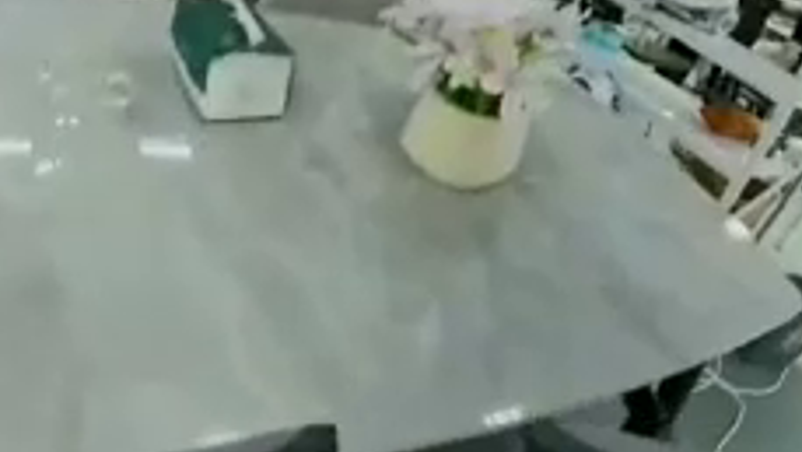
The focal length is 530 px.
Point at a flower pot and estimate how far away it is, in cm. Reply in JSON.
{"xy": [460, 148], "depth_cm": 49.0}
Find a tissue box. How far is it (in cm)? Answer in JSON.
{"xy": [232, 61], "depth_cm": 45.5}
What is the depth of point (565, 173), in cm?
61.2
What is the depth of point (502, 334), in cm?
36.5
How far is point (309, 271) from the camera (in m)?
0.36
